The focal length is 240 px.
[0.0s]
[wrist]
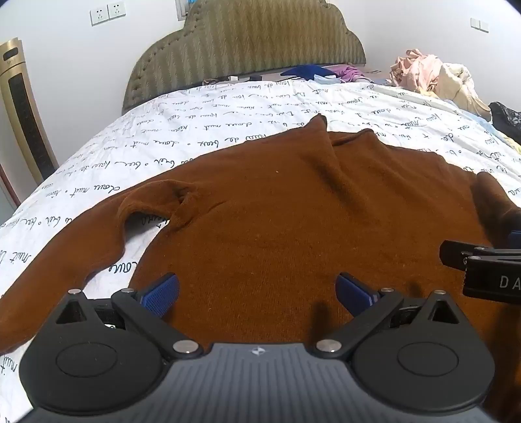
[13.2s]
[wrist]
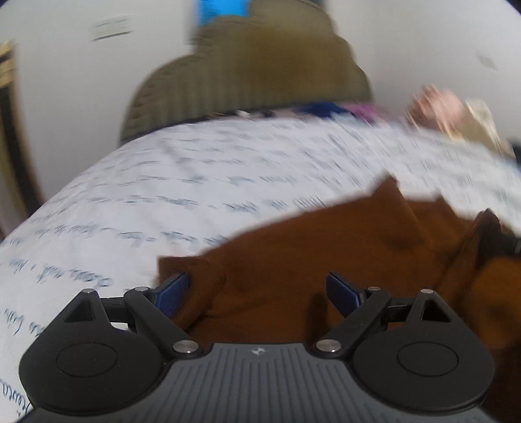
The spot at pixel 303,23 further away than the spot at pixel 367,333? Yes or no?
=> Yes.
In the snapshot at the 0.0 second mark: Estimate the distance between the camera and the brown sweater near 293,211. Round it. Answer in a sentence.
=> It's about 10 inches away.
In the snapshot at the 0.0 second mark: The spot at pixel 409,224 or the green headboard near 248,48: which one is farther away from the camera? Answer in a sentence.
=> The green headboard near 248,48 is farther.
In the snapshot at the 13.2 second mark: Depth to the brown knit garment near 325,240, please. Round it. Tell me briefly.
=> Around 9 inches.
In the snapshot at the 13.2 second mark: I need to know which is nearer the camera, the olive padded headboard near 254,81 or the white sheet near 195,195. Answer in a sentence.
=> The nearer one is the white sheet.
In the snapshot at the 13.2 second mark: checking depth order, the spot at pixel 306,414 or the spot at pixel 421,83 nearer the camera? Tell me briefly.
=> Should be the spot at pixel 306,414.
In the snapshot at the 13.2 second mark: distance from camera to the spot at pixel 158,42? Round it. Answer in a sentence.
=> The spot at pixel 158,42 sits about 32 inches away.
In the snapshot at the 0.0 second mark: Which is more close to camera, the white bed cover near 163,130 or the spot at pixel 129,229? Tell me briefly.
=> The spot at pixel 129,229, I think.
